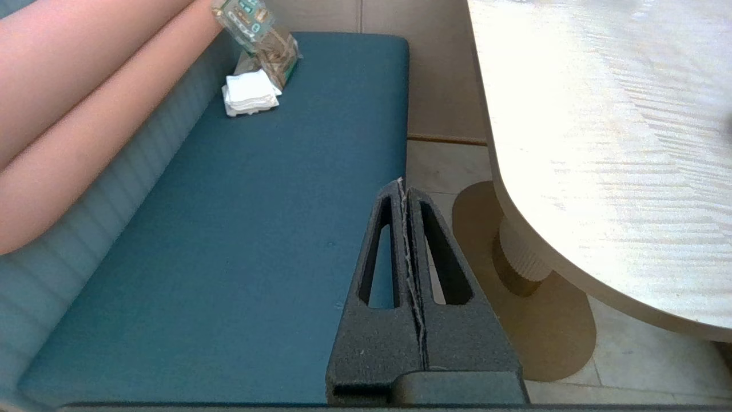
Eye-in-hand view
1. Identify the one closer to the camera: the surface at <151, 357> or the surface at <591, 360>.
the surface at <151, 357>
2. Please give distance of the surface at <281, 301> from the surface at <324, 351>. Round it.
11 cm
3. Judging by depth only, is the surface at <673, 262> nearer to the viewer than the surface at <324, 351>?
yes
